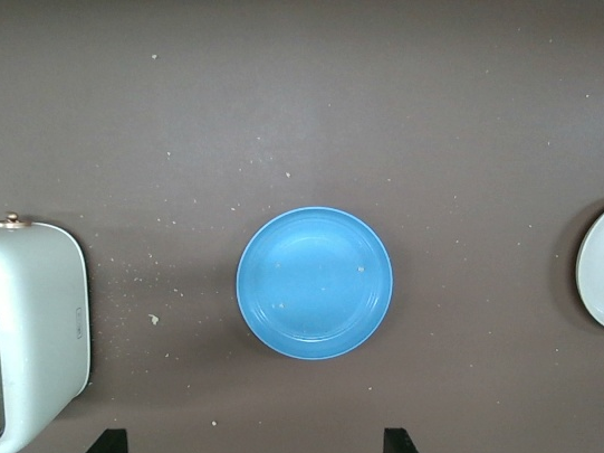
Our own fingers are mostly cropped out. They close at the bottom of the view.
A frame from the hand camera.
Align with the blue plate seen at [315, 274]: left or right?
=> right
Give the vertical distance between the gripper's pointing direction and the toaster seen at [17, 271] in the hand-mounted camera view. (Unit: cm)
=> up 4.3 cm
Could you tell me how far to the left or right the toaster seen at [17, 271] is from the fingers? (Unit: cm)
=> left 24.1 cm
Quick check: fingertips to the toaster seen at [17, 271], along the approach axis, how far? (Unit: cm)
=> 24.2 cm
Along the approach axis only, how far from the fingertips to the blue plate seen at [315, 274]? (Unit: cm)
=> 40.3 cm
